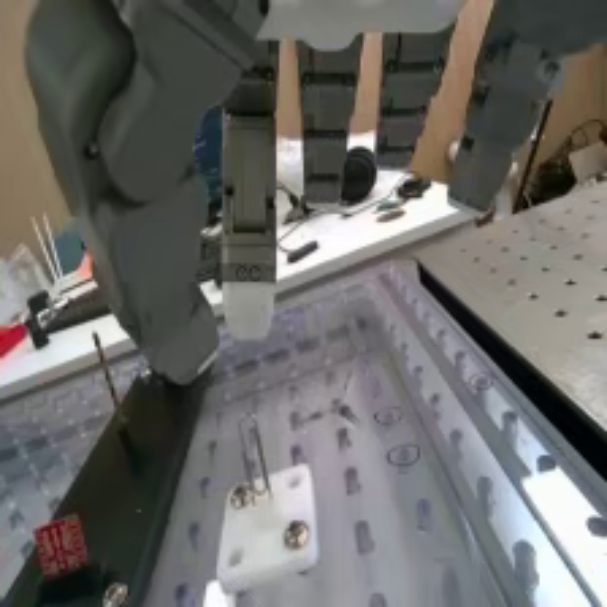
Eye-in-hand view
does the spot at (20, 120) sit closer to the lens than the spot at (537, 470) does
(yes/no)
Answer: No.
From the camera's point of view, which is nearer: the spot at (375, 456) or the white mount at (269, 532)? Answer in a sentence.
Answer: The white mount at (269, 532) is closer.
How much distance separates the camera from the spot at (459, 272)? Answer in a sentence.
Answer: It's roughly 30.3 cm from the lens.
